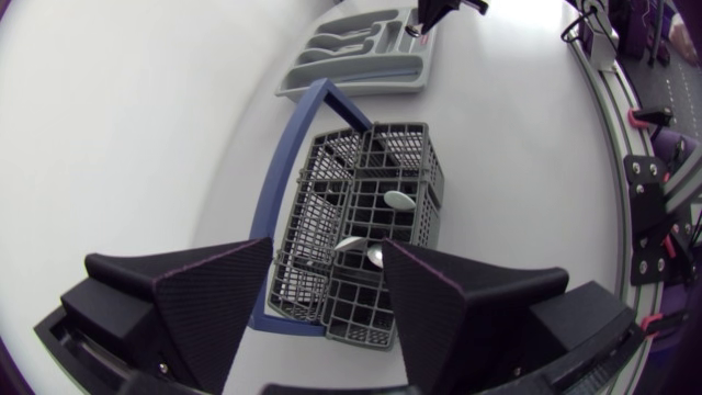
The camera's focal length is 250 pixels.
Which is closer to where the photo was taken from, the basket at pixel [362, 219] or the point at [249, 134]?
basket at pixel [362, 219]
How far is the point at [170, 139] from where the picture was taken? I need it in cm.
55.2
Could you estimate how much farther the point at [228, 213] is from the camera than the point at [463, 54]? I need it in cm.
16.0
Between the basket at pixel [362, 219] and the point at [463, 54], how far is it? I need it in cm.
38.9
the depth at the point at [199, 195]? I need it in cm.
63.3
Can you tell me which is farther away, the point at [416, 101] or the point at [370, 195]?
point at [416, 101]
